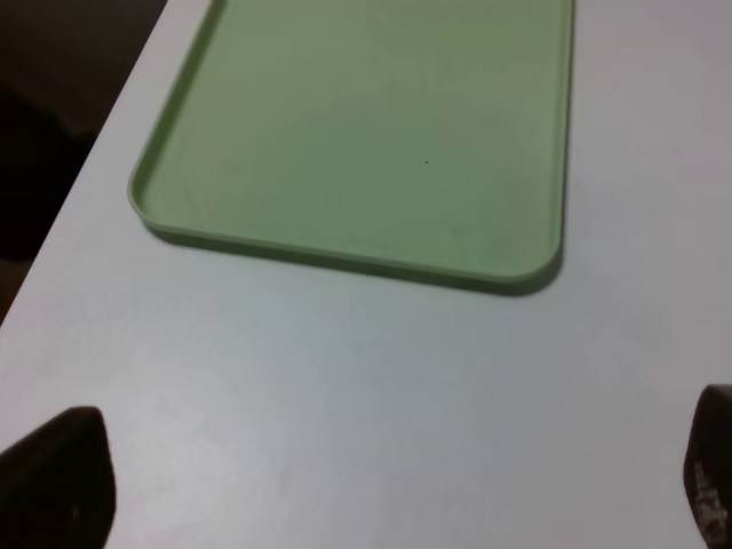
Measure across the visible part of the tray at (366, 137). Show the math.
Physical span ≈ 24.1 cm
Opposite edges: (155, 129), (566, 148)
Span in pixels = √((566 - 155)² + (148 - 129)²) = 411 px
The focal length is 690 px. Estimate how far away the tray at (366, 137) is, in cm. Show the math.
Depth = focal length × physical span / span in pixels = 690 × 24.1 / 411 = 40.5 cm
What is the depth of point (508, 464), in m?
0.319
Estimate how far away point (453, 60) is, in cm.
44.5
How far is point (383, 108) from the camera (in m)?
0.425
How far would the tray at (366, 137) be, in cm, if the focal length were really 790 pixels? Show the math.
Depth = focal length × physical span / span in pixels = 790 × 24.1 / 411 = 46.3 cm
